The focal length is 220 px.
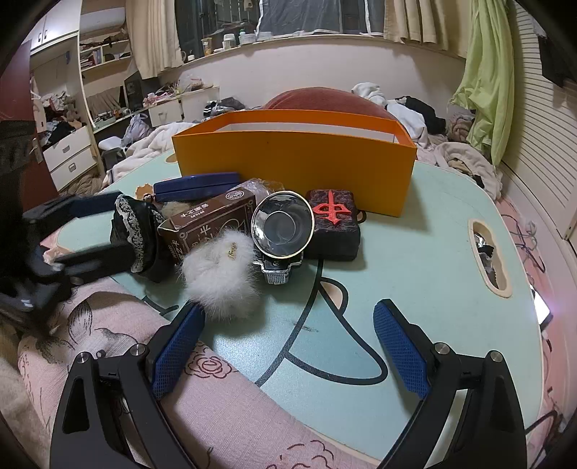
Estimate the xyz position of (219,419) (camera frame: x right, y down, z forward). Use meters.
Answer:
(-0.026, 0.068, 0.062)

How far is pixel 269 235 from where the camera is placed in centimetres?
11.7

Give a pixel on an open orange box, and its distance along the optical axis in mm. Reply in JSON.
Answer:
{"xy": [295, 158], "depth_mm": 173}

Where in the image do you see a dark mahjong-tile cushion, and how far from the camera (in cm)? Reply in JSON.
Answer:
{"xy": [334, 226], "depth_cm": 13.4}

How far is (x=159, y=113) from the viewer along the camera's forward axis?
4.093 ft

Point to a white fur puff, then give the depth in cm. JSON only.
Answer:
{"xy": [219, 277], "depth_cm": 10.7}

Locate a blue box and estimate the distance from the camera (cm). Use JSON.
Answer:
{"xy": [197, 185], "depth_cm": 16.5}

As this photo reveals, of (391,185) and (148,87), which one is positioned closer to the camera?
(391,185)

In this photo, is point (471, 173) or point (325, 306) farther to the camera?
point (471, 173)

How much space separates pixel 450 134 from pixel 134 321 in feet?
4.430

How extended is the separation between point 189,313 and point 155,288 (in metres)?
0.063

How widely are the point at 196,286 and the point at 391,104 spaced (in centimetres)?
123.1

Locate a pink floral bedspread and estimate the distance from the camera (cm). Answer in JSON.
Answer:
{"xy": [224, 408], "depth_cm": 6.7}

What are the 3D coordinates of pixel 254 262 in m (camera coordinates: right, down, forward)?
(-0.018, 0.011, 0.119)

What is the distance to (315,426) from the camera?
0.239 ft

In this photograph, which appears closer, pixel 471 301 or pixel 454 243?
pixel 471 301

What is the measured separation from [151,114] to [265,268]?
6.119 feet

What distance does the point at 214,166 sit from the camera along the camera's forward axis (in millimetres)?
200

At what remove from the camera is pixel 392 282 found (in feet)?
0.430

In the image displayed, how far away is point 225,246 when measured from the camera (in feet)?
0.403

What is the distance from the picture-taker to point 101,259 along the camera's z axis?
0.284 feet

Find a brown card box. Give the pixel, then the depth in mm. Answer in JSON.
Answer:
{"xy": [212, 226], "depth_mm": 129}

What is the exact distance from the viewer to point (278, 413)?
0.075 metres
